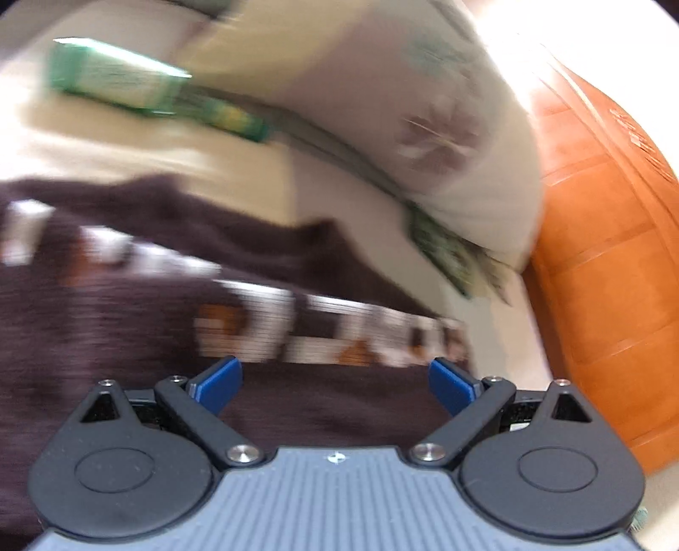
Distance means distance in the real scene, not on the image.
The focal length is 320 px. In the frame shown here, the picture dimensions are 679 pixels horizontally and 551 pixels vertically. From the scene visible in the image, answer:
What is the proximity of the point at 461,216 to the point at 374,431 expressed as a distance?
1.164ft

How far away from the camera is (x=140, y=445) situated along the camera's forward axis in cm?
5.2

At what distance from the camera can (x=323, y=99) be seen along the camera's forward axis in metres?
0.282

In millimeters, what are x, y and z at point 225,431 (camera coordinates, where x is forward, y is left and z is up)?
(66, 26, -34)

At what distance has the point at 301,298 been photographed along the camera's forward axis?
0.650 ft

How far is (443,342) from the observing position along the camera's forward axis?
0.944ft

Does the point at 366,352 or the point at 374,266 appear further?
the point at 374,266

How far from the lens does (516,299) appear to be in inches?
24.60

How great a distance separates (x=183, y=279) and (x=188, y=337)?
3.1 cm

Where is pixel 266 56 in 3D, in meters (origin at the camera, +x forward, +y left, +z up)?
(0.233, 0.065, 0.214)

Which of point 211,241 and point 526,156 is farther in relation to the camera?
point 526,156

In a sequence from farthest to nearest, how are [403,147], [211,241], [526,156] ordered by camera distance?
[526,156] > [403,147] > [211,241]

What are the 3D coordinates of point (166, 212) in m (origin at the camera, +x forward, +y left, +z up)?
(0.169, 0.103, 0.044)

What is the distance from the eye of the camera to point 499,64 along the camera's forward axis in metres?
0.333

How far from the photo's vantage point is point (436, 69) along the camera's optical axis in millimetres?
276

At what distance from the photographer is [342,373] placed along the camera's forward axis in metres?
0.196

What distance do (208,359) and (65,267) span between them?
0.294 feet

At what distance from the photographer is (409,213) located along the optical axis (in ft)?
1.327

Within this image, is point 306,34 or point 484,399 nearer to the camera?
point 484,399

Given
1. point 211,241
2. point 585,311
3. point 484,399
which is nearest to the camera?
point 484,399

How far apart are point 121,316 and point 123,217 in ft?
0.201

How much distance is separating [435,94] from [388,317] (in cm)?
25.3

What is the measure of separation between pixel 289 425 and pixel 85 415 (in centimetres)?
11.6
